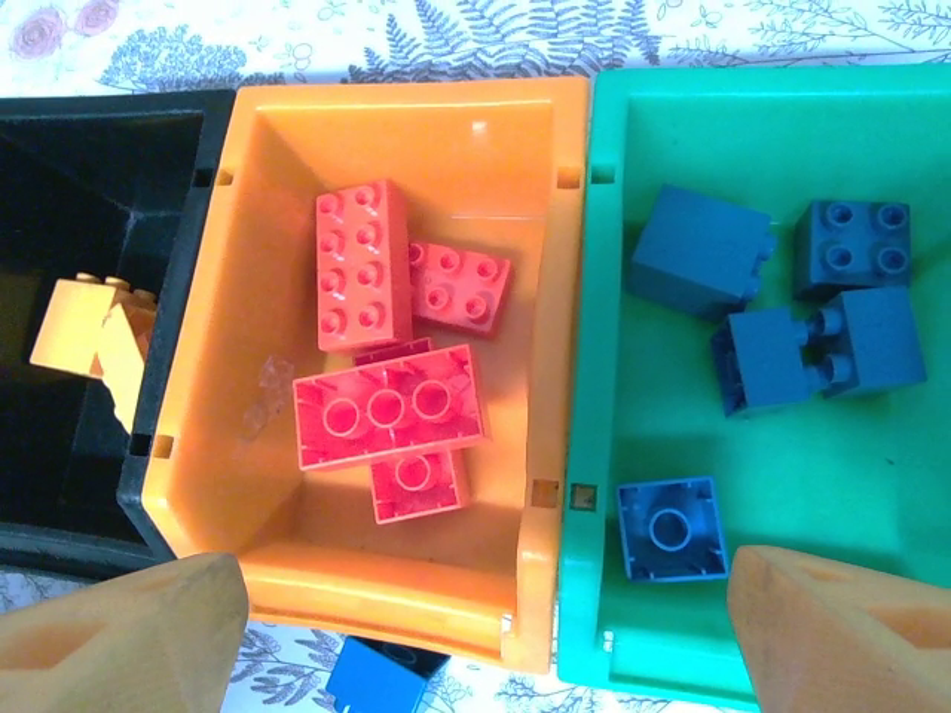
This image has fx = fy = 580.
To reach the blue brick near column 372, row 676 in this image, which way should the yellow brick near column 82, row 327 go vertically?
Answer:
down
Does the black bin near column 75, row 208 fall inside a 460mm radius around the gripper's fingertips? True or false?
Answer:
true
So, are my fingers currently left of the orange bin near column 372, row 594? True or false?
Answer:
false
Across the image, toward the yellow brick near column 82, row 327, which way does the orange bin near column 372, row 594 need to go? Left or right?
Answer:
left
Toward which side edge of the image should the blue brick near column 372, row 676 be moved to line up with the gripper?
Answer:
right
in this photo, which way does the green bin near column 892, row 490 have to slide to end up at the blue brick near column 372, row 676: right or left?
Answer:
left
